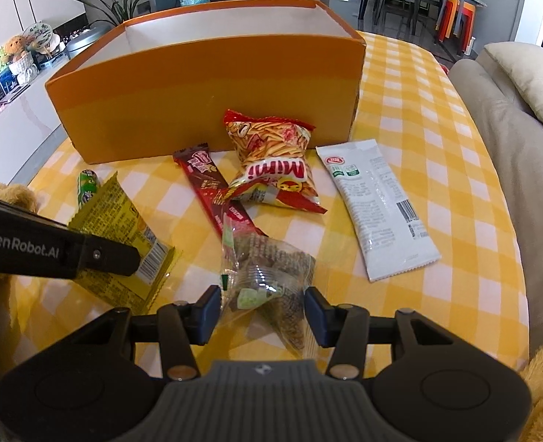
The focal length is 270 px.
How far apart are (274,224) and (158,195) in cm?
10.6

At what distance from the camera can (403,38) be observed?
1.84m

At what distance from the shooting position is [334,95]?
8.43 inches

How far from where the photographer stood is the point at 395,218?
19.6 cm

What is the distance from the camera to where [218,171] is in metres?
0.23

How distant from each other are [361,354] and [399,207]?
0.17 metres

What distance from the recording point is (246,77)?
0.20 metres

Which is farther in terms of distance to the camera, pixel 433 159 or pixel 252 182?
pixel 433 159

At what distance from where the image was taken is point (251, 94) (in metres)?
0.21

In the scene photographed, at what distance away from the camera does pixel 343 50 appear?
0.591ft

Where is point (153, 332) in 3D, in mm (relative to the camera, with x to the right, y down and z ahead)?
(-41, 39, 85)

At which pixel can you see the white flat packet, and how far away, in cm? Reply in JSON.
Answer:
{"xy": [375, 207], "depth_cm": 20.4}

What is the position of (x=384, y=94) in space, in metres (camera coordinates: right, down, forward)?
(0.159, -0.177, 0.337)

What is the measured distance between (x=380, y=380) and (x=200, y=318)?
0.226 feet

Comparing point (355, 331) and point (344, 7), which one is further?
point (344, 7)

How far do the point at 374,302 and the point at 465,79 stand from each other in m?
0.78

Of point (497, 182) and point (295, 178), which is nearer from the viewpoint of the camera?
point (295, 178)

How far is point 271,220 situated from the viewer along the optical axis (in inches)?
8.40
